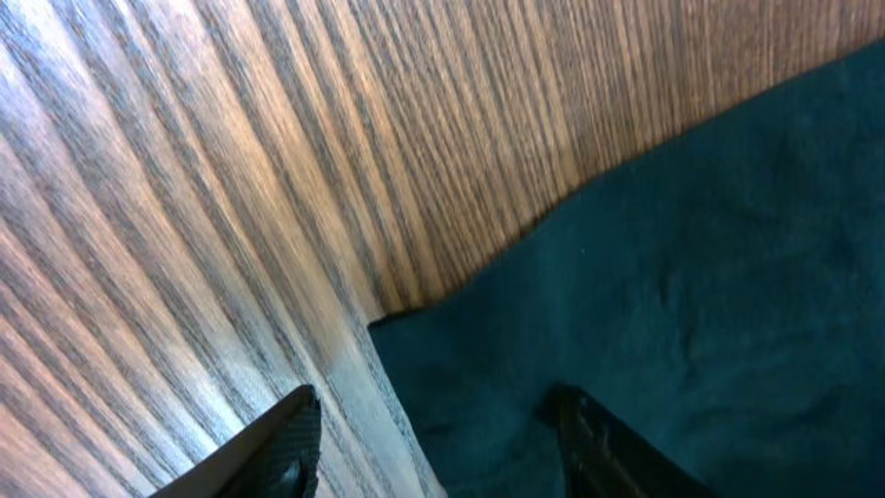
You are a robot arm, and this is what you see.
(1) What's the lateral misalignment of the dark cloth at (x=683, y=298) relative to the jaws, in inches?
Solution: 2.5 in to the right.
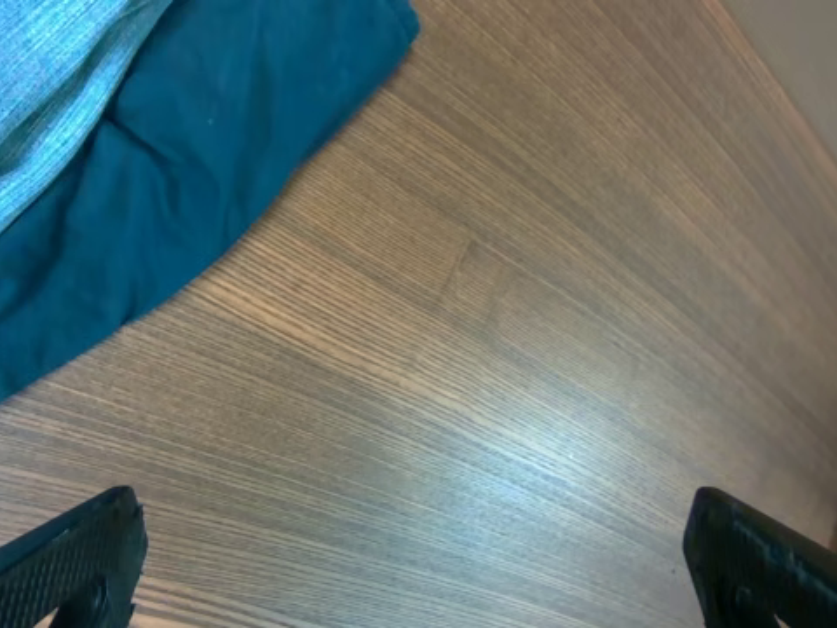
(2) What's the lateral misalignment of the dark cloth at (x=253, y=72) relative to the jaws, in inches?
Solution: 2.8 in to the left.
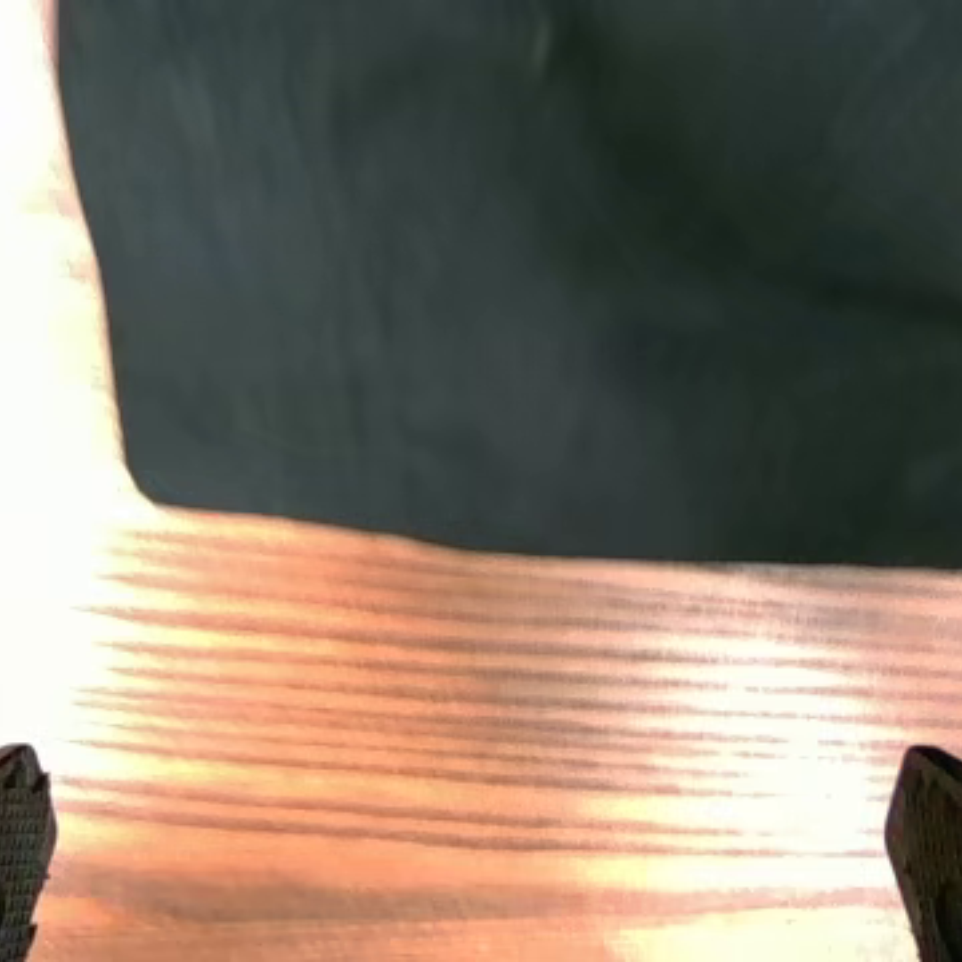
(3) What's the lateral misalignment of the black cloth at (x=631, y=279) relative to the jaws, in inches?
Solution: 1.4 in to the right.
